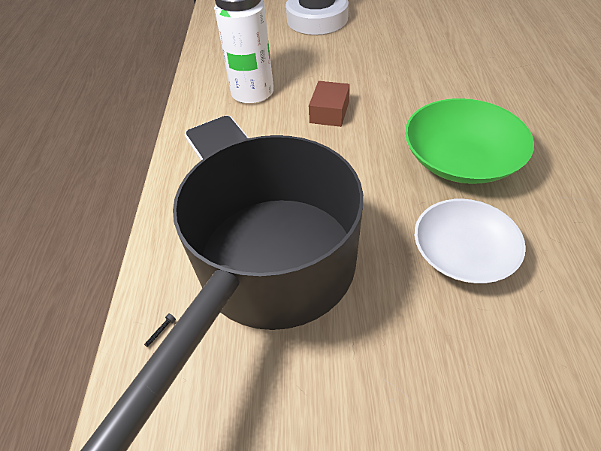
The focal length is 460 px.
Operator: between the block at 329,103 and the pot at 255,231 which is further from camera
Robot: the block
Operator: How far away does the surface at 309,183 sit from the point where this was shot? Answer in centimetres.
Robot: about 50.5 cm
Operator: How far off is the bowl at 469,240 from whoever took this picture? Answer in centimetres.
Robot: about 48.6 cm
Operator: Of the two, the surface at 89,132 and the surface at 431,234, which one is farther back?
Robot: the surface at 89,132
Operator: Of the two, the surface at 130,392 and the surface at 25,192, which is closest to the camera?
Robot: the surface at 130,392
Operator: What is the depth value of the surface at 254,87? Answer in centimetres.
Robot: about 63.9 cm
